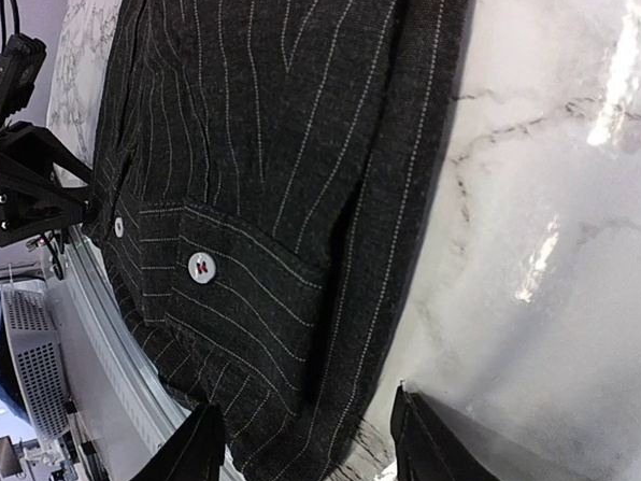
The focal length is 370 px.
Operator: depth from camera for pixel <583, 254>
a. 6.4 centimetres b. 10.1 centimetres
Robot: a.
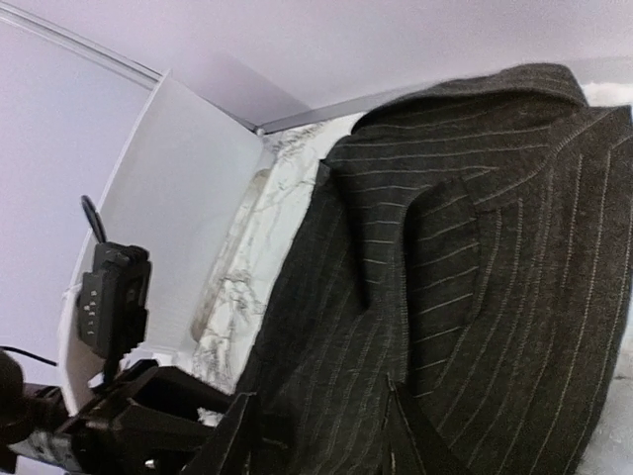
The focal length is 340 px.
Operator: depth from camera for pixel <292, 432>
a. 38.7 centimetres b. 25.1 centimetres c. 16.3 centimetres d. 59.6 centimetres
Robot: c.
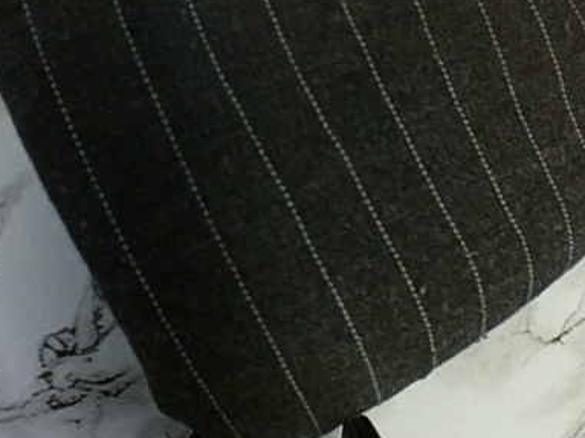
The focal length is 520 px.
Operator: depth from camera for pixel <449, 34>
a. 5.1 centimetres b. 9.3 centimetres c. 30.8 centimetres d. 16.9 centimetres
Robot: b.
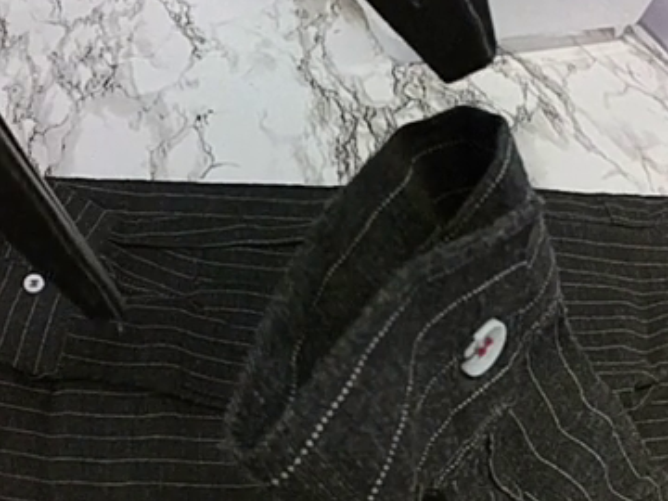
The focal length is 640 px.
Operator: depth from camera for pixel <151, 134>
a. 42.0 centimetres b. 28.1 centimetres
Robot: a.
